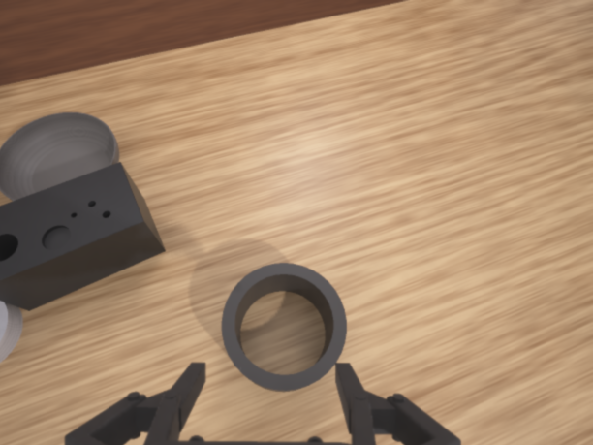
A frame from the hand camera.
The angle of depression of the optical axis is 62 degrees.
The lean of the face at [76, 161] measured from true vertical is 90 degrees.
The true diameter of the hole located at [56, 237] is 0.9in.
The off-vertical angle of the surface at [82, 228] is 90 degrees.
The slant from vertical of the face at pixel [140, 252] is 0 degrees.
